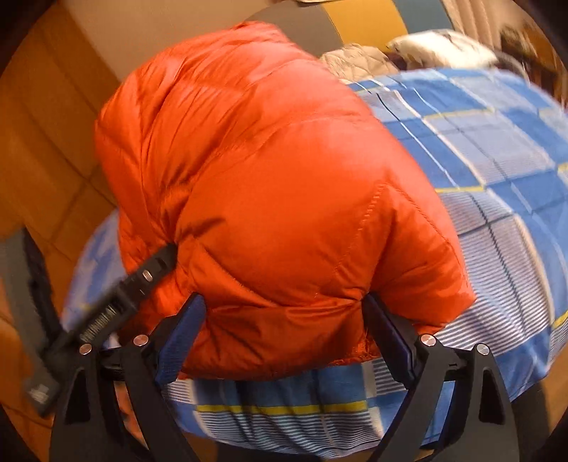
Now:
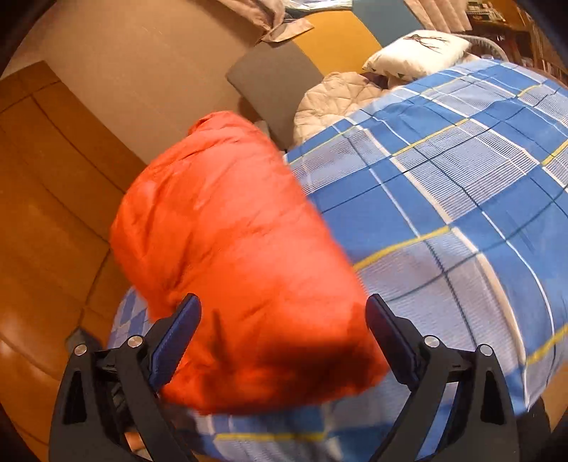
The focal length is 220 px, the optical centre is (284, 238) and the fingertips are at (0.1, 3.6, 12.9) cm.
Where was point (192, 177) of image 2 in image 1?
[240, 57]
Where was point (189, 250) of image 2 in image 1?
[222, 129]
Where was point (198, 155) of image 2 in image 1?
[245, 44]
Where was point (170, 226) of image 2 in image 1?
[197, 102]
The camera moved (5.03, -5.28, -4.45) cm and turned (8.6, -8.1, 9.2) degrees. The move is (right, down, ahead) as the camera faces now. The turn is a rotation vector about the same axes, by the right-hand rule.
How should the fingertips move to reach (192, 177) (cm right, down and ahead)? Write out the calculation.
Match in image 1: (240, 57)
Lens distortion: too large to triangulate
Depth ≈ 18.7 cm
Right of the camera ≈ -8.6 cm
Down from the camera ≈ -5.7 cm
From the fingertips = (right, down, depth) − fingertips = (-8.6, -5.7, 18.7) − (0.1, 3.6, 12.9) = (-8.7, -9.3, 5.8) cm
Is that point where the fingertips would close? no
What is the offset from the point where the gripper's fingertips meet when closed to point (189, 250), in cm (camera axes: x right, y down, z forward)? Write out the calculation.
Match in image 1: (222, 129)
Lens distortion: too large to triangulate
Depth ≈ 16.9 cm
Right of the camera ≈ -7.8 cm
Down from the camera ≈ 1.0 cm
From the fingertips = (right, down, depth) − fingertips = (-7.8, 1.0, 16.9) − (0.1, 3.6, 12.9) = (-7.9, -2.6, 4.0) cm
Is that point where the fingertips would close? no
